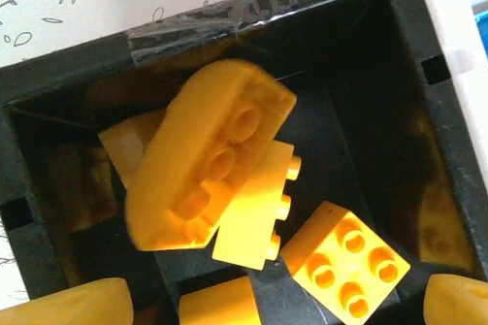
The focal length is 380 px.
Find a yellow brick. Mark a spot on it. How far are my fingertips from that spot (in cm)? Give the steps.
Where the fingertips would meet: pixel (277, 294), depth ≈ 9.4 cm
Yellow brick: pixel (337, 257), depth ≈ 13.7 cm
Forward = object depth − fingertip depth = 13.7 − 9.4 = 4.3 cm
Right of the fingertips ≈ 2.3 cm
Down from the fingertips ≈ 0.3 cm
Distance = √(forward² + right² + down²) = √(4.3² + 2.3² + 0.3²) = 4.9 cm
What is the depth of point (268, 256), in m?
0.14
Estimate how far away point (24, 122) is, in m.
0.10
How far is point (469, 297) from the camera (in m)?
0.08
